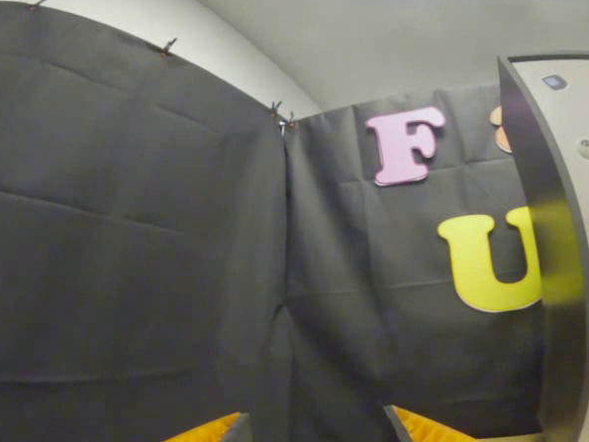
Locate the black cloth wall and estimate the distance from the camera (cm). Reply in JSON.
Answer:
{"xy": [81, 242], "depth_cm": 68.5}

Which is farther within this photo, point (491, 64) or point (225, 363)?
point (491, 64)

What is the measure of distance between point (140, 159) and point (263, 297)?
2.518ft

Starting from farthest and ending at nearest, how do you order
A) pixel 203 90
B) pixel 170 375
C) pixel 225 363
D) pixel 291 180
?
1. pixel 291 180
2. pixel 203 90
3. pixel 225 363
4. pixel 170 375

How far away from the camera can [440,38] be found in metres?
2.17

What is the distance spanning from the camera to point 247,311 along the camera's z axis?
114.9 cm

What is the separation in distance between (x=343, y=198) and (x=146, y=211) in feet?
2.74

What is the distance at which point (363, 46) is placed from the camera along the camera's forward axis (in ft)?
8.28

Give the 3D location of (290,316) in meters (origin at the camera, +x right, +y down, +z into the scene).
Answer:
(-0.021, 0.471, 1.319)

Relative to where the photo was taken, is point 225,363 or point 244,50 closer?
point 225,363

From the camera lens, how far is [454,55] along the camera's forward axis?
2324 millimetres

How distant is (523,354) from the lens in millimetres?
759

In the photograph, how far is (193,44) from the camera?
191.9 centimetres

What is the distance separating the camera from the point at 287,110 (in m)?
1.85

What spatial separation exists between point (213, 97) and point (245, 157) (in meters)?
0.35

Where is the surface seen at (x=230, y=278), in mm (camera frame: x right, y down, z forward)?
(-238, 236, 1121)

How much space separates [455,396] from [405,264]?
0.60 m

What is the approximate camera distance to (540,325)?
2.485 ft
